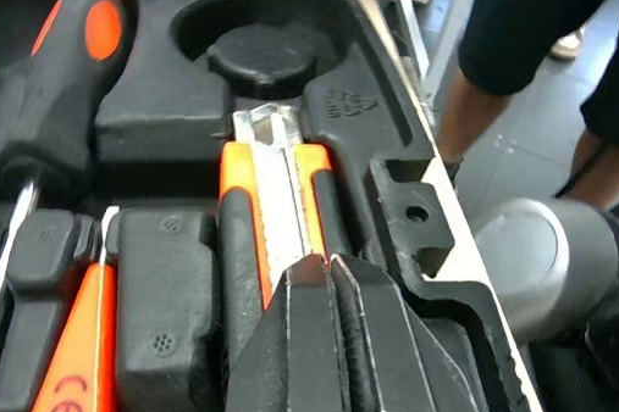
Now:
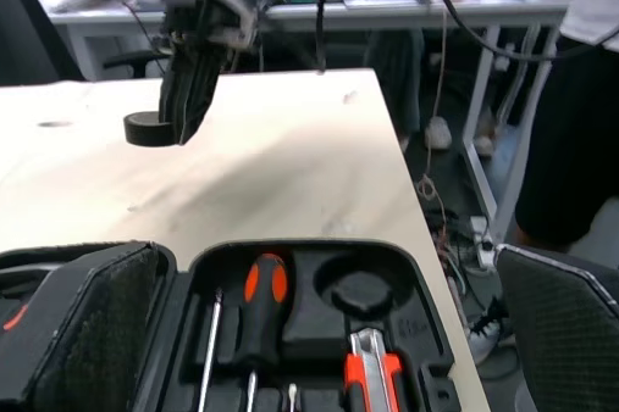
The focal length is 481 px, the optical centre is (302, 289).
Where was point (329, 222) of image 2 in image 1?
out of view
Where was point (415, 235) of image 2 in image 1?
out of view
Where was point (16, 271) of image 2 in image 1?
out of view
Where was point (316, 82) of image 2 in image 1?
out of view
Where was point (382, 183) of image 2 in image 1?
out of view
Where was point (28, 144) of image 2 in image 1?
out of view
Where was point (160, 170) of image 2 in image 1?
out of view
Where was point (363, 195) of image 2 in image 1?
out of view
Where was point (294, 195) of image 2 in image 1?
out of view
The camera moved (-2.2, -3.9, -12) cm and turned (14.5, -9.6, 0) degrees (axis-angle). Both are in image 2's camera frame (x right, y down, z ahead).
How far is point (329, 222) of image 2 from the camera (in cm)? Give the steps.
Same point in image 1: out of view, so can't triangulate
Estimated depth ≈ 38.1 cm
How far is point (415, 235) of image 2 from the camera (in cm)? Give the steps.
Same point in image 1: out of view, so can't triangulate
Estimated depth ≈ 36.6 cm
